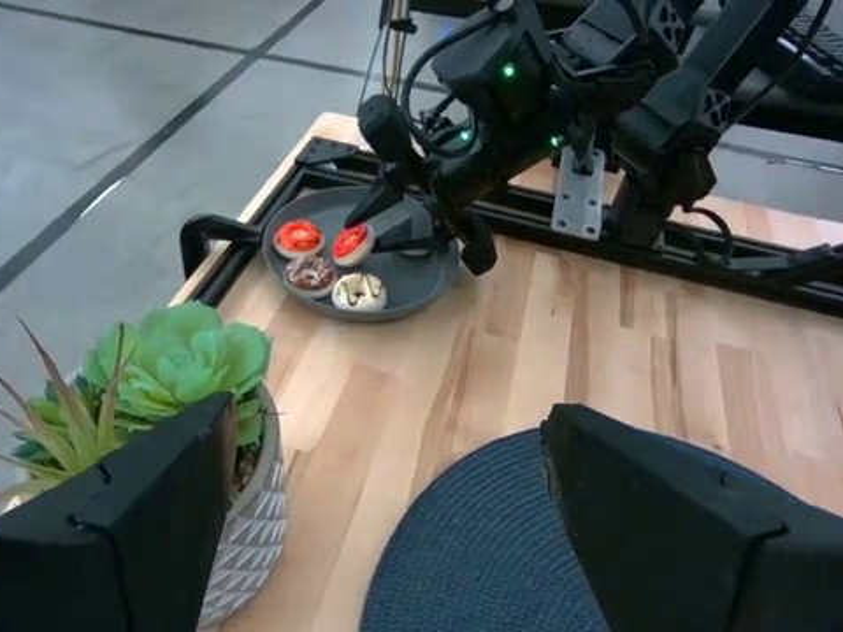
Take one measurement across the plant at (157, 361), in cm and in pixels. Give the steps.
Actual size ≈ 8.5 cm
Edge pixels: (91, 349), (258, 381)
Size in the image = √((258 − 91)² + (381 − 349)²) = 170 px
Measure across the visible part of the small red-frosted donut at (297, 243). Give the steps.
Actual size ≈ 4.8 cm
Edge pixels: (274, 238), (322, 238)
Size in the image = 322 − 274 = 48 px
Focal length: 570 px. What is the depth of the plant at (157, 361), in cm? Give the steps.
Distance from the camera = focal length × actual size ÷ size in the image = 570 × 8.5 ÷ 170 = 28.5 cm
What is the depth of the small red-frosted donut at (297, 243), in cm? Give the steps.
Distance from the camera = focal length × actual size ÷ size in the image = 570 × 4.8 ÷ 48 = 57.0 cm
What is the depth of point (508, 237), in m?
0.620
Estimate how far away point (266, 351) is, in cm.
30.2
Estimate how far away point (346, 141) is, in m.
0.734
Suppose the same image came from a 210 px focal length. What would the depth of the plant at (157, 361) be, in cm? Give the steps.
Distance from the camera = focal length × actual size ÷ size in the image = 210 × 8.5 ÷ 170 = 10.5 cm
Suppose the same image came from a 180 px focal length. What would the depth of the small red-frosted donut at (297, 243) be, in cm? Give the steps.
Distance from the camera = focal length × actual size ÷ size in the image = 180 × 4.8 ÷ 48 = 18.0 cm
